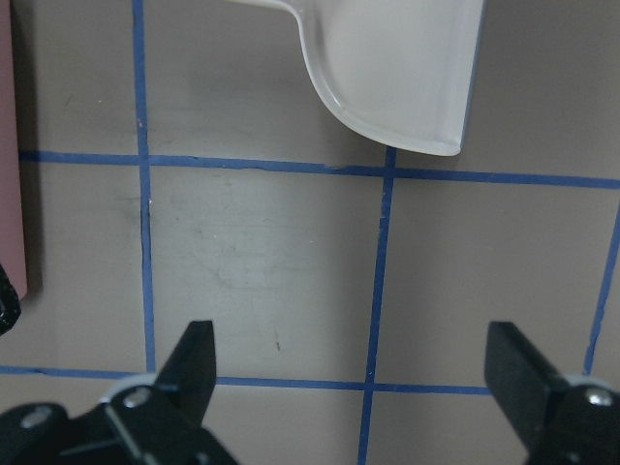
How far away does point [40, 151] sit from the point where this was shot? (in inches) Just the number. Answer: 17.0
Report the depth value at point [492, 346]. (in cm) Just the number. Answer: 13.5
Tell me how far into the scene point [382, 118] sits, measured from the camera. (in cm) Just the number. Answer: 43.3
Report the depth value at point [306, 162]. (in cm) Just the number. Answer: 43.8
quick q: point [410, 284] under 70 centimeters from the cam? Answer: yes
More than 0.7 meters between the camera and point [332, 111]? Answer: no
